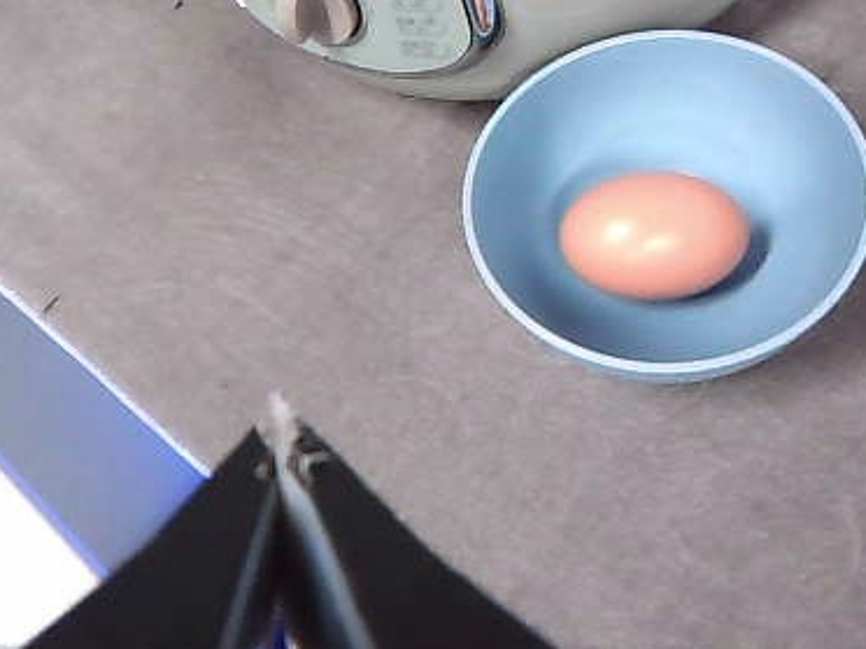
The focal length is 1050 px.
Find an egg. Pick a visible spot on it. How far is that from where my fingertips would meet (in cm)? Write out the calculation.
Where the fingertips would meet: pixel (283, 450), depth ≈ 13.4 cm
Egg: pixel (655, 233), depth ≈ 34.1 cm
Forward = object depth - fingertip depth = 34.1 - 13.4 = 20.7 cm
Right of the fingertips ≈ 12.0 cm
Down from the fingertips ≈ -3.0 cm
Total distance = √(forward² + right² + down²) = √(20.7² + 12.0² + (-3.0)²) = 24.1 cm
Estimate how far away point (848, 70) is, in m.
0.387
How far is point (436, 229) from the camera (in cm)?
40.7
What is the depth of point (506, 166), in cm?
36.7
